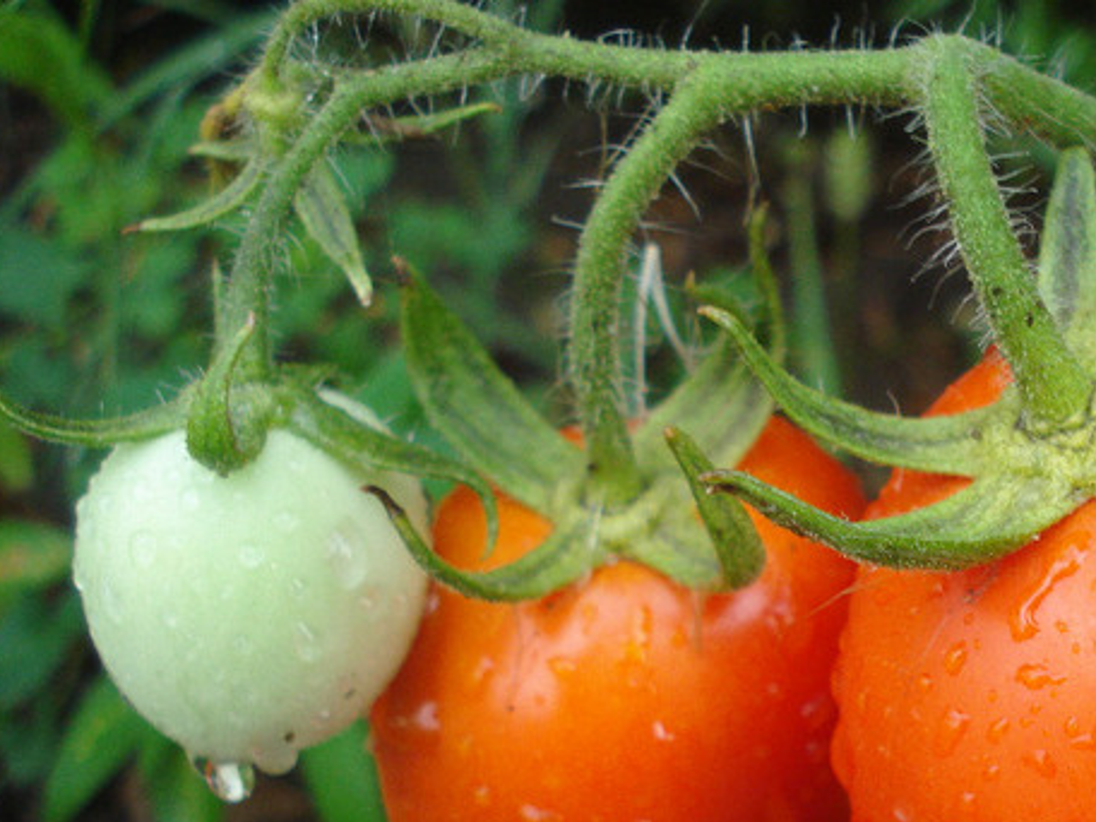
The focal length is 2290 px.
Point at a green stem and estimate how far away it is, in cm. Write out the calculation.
Position in the image: (996, 239)
Endpoints: (933, 42), (1058, 417)
Span in pixels = √((1058 - 933)² + (417 - 42)²) = 395 px
True span ≈ 2.7 cm
Depth = focal length · true span / span in pixels = 2290 · 2.7 / 395 = 15.7 cm
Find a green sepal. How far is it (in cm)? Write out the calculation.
Position in the image: (924, 527)
Endpoints: (703, 479), (1068, 513)
Span in pixels = √((1068 - 703)² + (513 - 479)²) = 367 px
True span ≈ 2.5 cm
Depth = focal length · true span / span in pixels = 2290 · 2.5 / 367 = 15.6 cm
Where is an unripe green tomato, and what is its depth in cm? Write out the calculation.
Position in the image: (246, 594)
Endpoints: (78, 522), (402, 659)
Span in pixels = √((402 - 78)² + (659 - 522)²) = 352 px
True span ≈ 2.5 cm
Depth = focal length · true span / span in pixels = 2290 · 2.5 / 352 = 16.3 cm
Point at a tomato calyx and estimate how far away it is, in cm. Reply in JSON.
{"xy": [1075, 438], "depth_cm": 15.5}
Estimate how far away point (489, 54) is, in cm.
16.5
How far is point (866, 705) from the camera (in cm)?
16.0
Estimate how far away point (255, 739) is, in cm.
16.7
